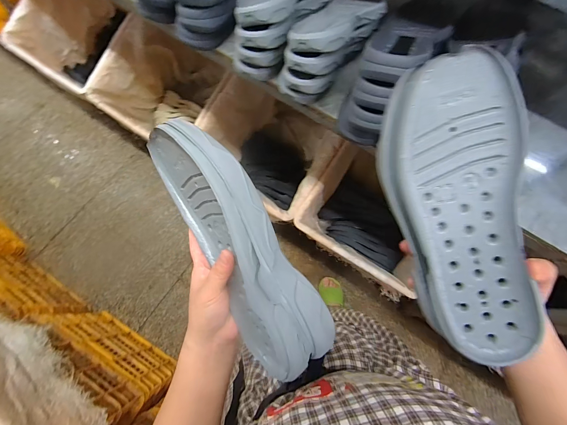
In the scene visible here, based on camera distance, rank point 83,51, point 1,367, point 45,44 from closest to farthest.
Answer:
1. point 1,367
2. point 45,44
3. point 83,51

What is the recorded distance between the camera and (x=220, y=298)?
295 mm

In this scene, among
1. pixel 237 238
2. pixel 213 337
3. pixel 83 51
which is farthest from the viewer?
pixel 83 51

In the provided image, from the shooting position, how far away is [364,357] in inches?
16.00

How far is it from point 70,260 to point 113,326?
0.42 m

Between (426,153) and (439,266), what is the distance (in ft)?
0.36

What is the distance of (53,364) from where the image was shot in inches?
27.33

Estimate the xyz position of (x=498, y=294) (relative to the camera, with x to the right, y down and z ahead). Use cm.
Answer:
(19.8, 7.6, 26.4)

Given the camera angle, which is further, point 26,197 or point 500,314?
point 26,197

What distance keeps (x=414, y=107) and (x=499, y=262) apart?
16.3cm

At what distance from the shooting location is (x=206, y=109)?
103.1 centimetres

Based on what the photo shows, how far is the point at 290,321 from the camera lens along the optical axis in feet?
0.85

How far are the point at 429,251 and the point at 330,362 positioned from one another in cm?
21.9

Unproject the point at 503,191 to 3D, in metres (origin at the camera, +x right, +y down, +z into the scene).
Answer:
(0.199, -0.019, 0.258)

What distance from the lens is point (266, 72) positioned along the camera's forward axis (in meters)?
0.53

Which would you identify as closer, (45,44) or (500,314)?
(500,314)

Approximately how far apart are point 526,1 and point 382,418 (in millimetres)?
904

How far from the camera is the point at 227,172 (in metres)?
0.25

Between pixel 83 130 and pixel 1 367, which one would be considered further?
pixel 83 130

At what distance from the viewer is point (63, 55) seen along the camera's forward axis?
1.39 metres

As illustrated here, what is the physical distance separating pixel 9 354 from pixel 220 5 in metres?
0.88

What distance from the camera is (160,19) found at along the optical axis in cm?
58.5

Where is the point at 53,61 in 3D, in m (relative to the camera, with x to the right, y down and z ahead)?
(-1.080, -0.713, 1.349)
